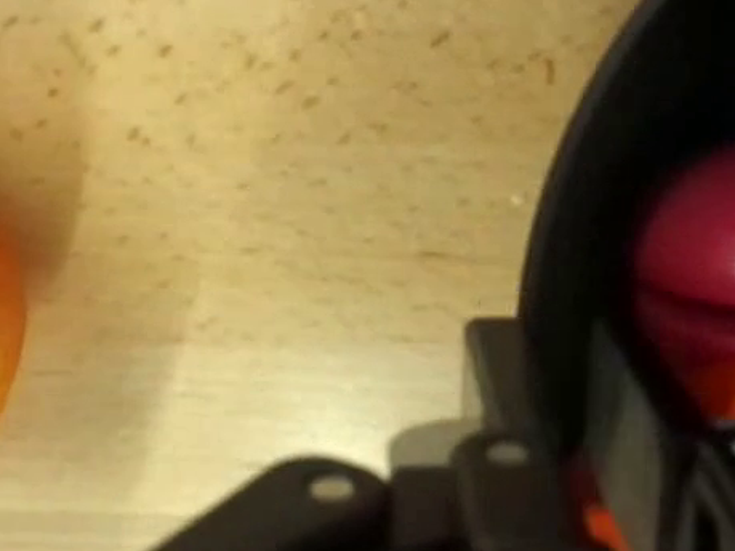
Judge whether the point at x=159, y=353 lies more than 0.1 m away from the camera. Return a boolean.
true
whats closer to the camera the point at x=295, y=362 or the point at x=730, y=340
point at x=730, y=340
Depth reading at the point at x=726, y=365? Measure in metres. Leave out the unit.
0.183
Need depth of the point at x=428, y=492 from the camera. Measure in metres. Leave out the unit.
0.128
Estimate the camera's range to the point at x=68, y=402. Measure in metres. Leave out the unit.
0.263
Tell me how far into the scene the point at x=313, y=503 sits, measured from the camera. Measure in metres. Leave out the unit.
0.115
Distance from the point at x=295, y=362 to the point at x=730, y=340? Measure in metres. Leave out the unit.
0.101
